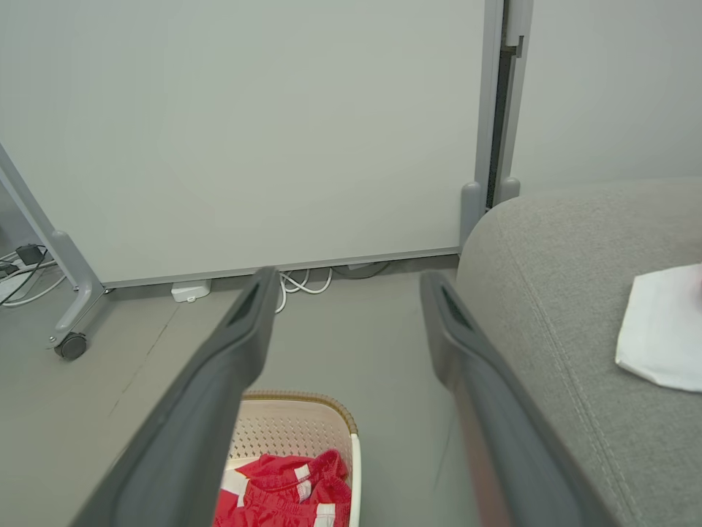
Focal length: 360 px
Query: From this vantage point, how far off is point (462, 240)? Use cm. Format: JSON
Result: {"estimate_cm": 82.8}
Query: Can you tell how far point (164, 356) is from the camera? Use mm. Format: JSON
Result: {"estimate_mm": 793}
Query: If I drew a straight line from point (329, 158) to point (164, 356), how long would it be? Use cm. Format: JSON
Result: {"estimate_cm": 56.8}
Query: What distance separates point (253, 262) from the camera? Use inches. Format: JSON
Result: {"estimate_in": 34.3}
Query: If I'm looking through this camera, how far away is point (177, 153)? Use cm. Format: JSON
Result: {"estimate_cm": 71.1}
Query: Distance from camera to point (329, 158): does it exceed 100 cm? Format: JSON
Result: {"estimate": false}
